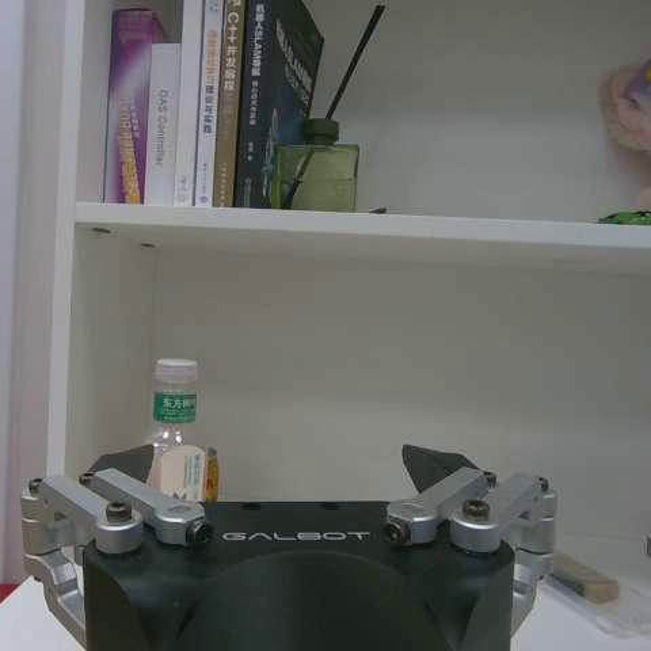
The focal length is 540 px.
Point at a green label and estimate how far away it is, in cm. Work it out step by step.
Location: (172, 407)
Edge pixels: (153, 407), (195, 407)
Apparent size = 195 - 153 = 42 px
True size ≈ 3.9 cm
Distance = focal length * true size / apparent size = 540 * 3.9 / 42 = 50.1 cm
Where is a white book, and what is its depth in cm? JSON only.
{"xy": [166, 53], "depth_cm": 52.6}
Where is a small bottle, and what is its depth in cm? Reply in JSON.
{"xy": [328, 182], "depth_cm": 56.1}
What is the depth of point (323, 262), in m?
0.693
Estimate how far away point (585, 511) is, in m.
0.663
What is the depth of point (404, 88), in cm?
67.0
